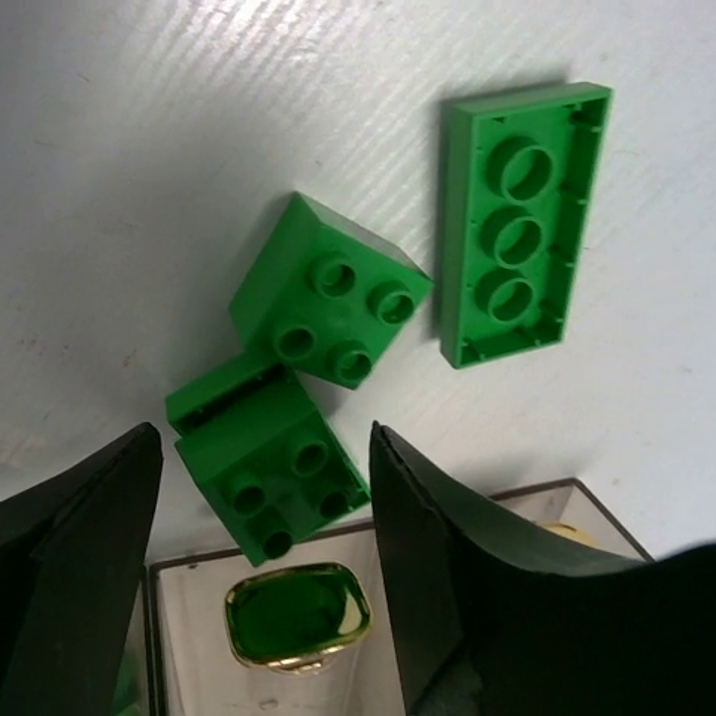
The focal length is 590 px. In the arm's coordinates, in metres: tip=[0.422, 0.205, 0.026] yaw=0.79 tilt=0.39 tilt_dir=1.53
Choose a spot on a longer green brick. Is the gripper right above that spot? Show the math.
Longer green brick: at (521, 148)
Going straight down, the gripper lands at: (263, 431)
Error right in the image ≈ 0.055 m
Error up in the image ≈ 0.068 m
Image right, in the arm's axes = (cos(yaw), sin(yaw)) = (cos(0.79), sin(0.79)) = (0.704, 0.710)
Image up, in the arm's axes = (-sin(yaw), cos(yaw)) = (-0.710, 0.704)
Move = error right * image right + error up * image up = 0.055 * (0.704, 0.710) + 0.068 * (-0.710, 0.704) = (-0.010, 0.087) m
Target = tip + move = (0.422, 0.205) + (-0.010, 0.087) = (0.412, 0.292) m
Length of the move = sqrt((-0.010)^2 + 0.087^2) = 0.088 m
Lined up (within 0.02 m)? 0.088 >= 0.02, so no
